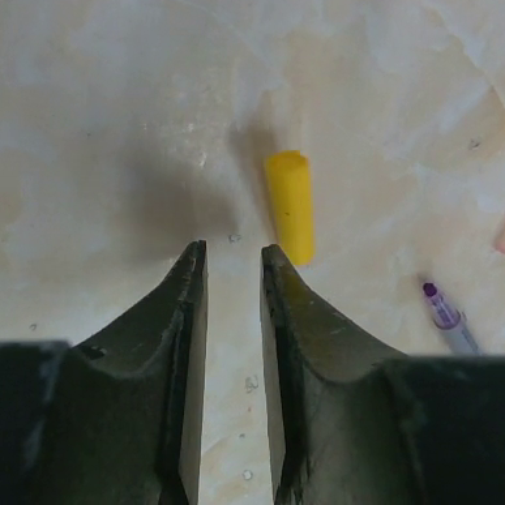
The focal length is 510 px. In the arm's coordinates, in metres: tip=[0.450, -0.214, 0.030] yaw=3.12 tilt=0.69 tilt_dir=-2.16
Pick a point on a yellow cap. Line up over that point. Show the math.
Yellow cap: at (286, 168)
Spot straight below the gripper: (221, 242)
Error right in the picture ~ 0.016 m
Error up in the picture ~ 0.024 m
Picture right, in the arm's axes = (cos(yaw), sin(yaw)) = (cos(3.12), sin(3.12)) = (-1.000, 0.022)
Picture up, in the arm's axes = (-sin(yaw), cos(yaw)) = (-0.022, -1.000)
Move = error right * picture right + error up * picture up = 0.016 * (-1.000, 0.022) + 0.024 * (-0.022, -1.000) = (-0.017, -0.024) m
Target = tip + move = (0.450, -0.214) + (-0.017, -0.024) = (0.433, -0.238) m
Distance to move = sqrt((-0.017)**2 + (-0.024)**2) = 0.029 m
Lined up before the move (within 0.02 m)? 0.029 >= 0.02, so no
